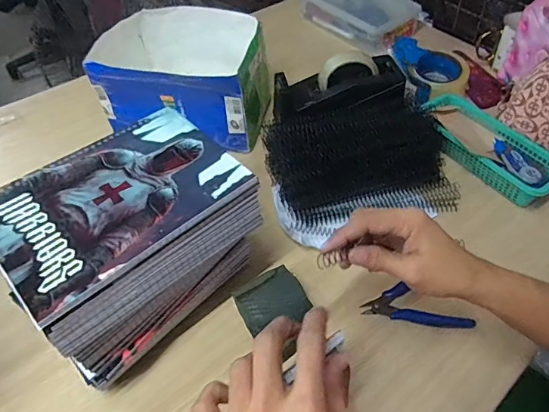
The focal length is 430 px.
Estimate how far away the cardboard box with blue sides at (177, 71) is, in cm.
66.8
